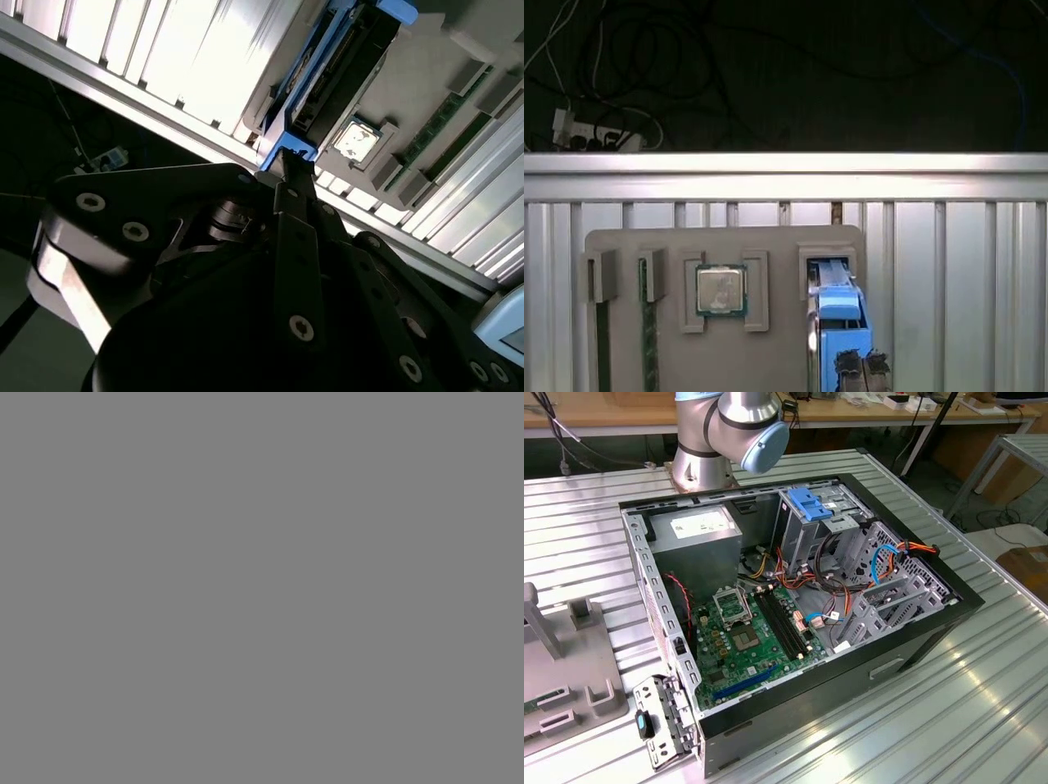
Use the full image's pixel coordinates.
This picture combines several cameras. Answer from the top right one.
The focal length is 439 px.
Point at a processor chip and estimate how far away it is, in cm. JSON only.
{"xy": [721, 291], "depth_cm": 31.3}
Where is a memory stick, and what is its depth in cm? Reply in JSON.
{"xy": [648, 347], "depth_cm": 30.7}
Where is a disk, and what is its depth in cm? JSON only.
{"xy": [837, 318], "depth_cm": 18.5}
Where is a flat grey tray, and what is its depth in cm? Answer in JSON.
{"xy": [769, 369], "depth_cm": 32.6}
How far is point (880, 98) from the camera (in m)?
1.16
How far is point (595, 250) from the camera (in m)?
0.30
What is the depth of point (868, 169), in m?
0.33
